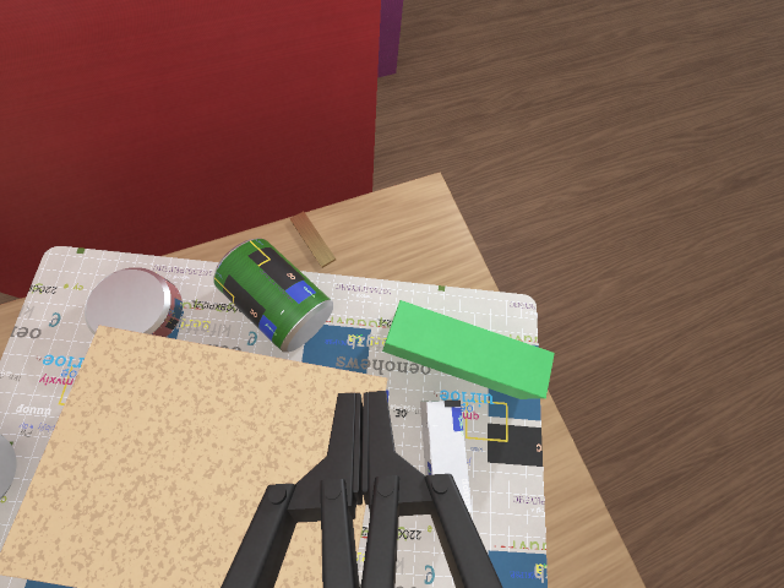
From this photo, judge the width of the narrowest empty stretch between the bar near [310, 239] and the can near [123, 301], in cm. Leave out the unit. 15.3
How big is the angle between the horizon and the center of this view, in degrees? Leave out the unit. 73
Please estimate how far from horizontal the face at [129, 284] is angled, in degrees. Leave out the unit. 0
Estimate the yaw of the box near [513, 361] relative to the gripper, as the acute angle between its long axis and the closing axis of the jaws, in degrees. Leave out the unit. 22
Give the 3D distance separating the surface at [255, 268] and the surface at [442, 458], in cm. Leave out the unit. 26.3
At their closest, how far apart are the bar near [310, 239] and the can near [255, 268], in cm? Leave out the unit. 3.4
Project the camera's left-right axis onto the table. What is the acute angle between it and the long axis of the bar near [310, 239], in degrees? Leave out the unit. 56
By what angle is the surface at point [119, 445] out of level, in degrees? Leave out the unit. 0
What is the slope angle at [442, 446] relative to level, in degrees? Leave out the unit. 0
